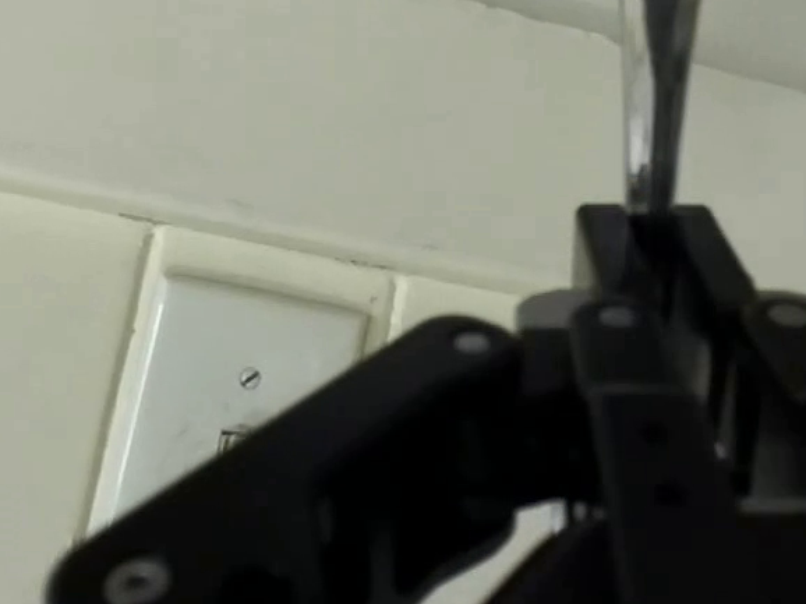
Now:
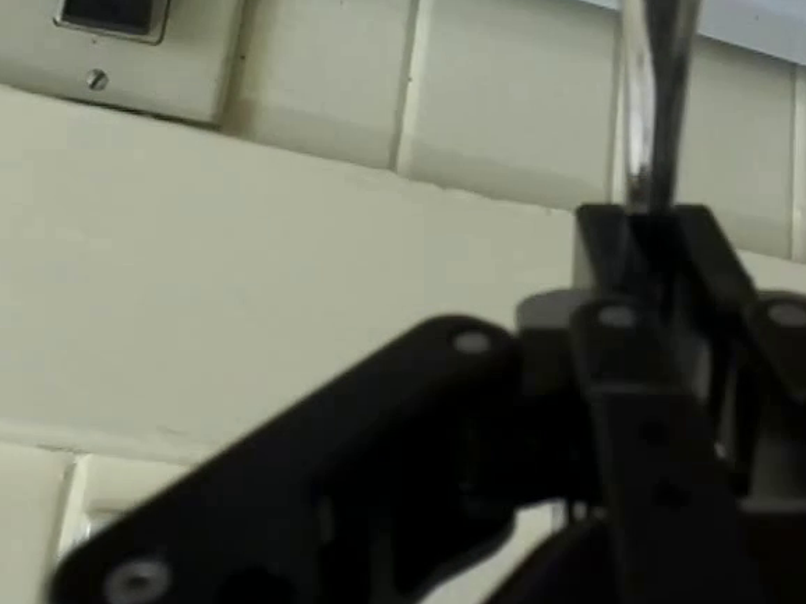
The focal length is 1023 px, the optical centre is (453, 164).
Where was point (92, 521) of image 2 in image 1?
[169, 281]
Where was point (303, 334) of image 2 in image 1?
[358, 129]
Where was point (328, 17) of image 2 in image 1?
out of view
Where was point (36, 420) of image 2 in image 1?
[121, 187]
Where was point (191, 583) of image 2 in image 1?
on the gripper
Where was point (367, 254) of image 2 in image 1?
[418, 62]
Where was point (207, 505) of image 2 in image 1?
on the gripper
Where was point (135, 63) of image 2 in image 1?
out of view
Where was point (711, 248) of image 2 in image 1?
on the gripper
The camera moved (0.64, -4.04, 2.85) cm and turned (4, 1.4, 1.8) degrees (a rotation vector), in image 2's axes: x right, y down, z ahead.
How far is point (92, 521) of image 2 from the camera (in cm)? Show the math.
In image 1: (169, 281)
Lens distortion: small
Without the rotation = (169, 281) rotated by (-4, -1.4, -1.8) degrees = (144, 365)
Disparity in y = 365 - 521 = -156 px
Pixels from centre = 365 - 164 = 201 px
Depth = (focal length * move down - pixels from centre * move ahead) / disparity = (1023 * (-4.04) - 201 * 2.85) / (-156) = (-4132.92 - 572.85) / (-156) = -4705.77 / (-156) = 30.2 cm
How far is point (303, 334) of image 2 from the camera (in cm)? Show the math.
In image 1: (358, 129)
Lens distortion: small
Without the rotation = (358, 129) rotated by (-4, -1.4, -1.8) degrees = (333, 204)
Disparity in y = 204 - 334 = -130 px
Pixels from centre = 204 - 164 = 40 px
Depth = (focal length * move down - pixels from centre * move ahead) / disparity = (1023 * (-4.04) - 40 * 2.85) / (-130) = (-4132.92 - 114) / (-130) = -4246.92 / (-130) = 32.7 cm
